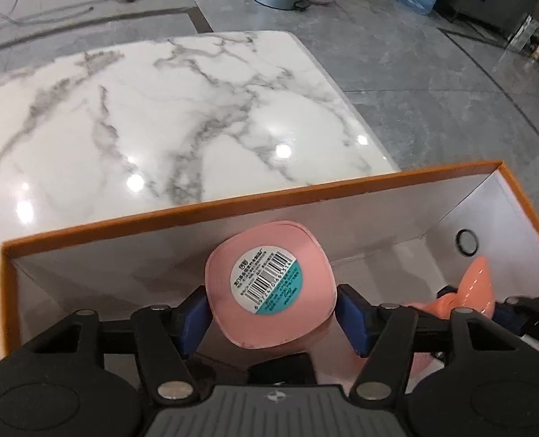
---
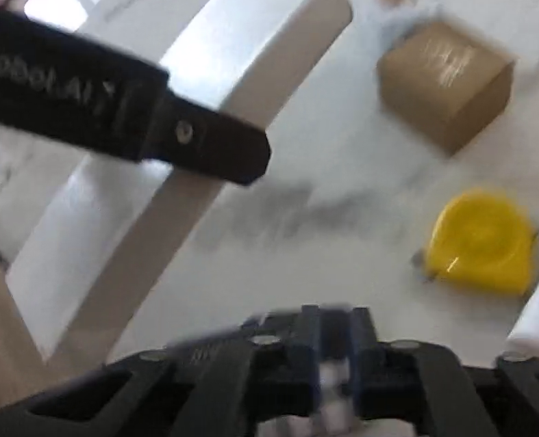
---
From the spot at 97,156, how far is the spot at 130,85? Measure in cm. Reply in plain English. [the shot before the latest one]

roughly 10.1 centimeters

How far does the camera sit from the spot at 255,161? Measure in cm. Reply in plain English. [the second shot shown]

Its depth is about 15.4 centimeters.

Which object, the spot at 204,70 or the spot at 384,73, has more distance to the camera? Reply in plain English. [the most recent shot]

Probably the spot at 384,73.

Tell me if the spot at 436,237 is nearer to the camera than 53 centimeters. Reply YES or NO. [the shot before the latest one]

YES

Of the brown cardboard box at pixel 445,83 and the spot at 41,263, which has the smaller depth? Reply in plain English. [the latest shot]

The spot at 41,263 is closest.

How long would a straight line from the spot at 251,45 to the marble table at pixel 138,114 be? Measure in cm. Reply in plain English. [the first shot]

Roughly 19.0 centimeters.

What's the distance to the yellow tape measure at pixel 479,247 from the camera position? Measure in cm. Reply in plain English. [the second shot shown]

I'd say 23.8 centimeters.

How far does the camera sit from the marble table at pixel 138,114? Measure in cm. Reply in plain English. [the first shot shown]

I'd estimate 29.9 centimeters.

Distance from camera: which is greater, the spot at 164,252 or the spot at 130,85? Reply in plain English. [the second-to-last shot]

The spot at 130,85 is the farther one.

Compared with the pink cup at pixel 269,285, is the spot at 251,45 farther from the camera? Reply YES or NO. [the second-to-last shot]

YES

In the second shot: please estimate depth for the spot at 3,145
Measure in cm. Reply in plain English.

Looks like 39.5 centimeters.

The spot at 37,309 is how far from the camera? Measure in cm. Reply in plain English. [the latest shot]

Approximately 15.6 centimeters.

